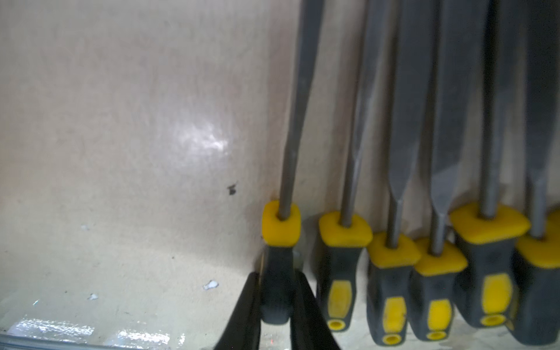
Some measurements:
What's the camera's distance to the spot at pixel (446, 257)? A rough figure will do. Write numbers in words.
seven centimetres

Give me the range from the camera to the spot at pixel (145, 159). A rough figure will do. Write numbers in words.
seven centimetres

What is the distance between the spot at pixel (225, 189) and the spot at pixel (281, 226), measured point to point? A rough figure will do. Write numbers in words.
two centimetres

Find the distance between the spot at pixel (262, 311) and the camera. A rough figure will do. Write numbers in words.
eight centimetres

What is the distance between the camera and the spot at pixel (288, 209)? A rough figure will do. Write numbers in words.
seven centimetres

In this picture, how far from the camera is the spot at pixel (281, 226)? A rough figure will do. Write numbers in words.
seven centimetres

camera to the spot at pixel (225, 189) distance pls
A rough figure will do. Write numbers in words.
seven centimetres

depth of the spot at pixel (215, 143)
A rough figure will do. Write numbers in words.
six centimetres

